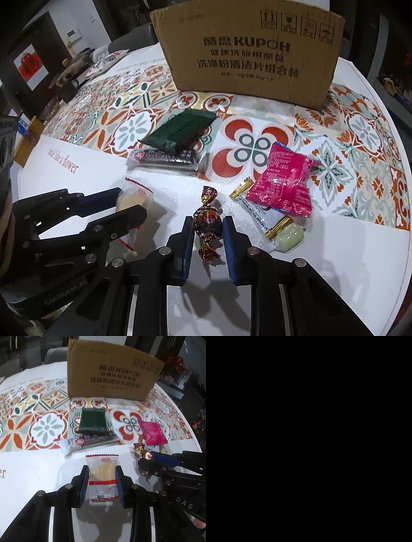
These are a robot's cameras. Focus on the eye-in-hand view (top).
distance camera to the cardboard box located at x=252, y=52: 0.14 meters
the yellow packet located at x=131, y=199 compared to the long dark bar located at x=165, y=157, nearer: The yellow packet
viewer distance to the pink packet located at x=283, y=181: 0.12 meters
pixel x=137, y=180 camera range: 0.18 meters
